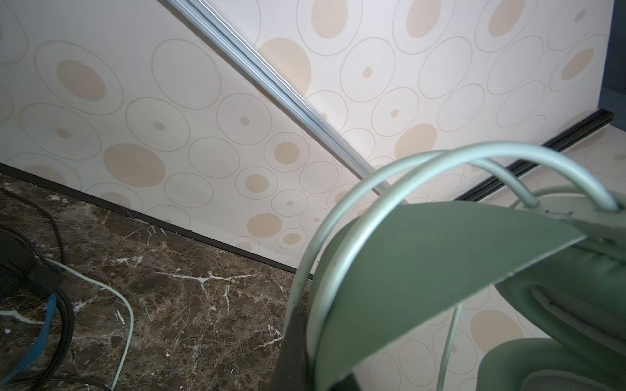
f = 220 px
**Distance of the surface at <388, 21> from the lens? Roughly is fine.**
14 in

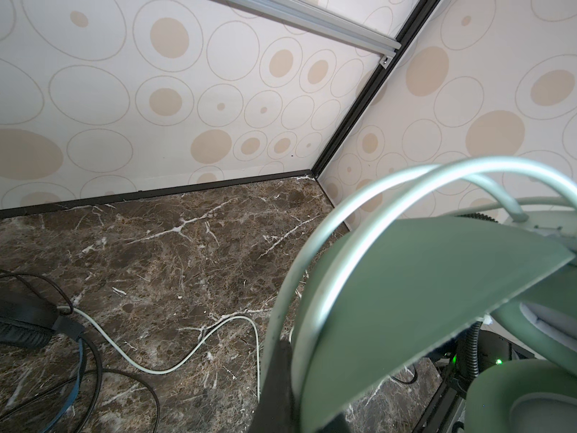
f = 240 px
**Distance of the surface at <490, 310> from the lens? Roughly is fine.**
2 in

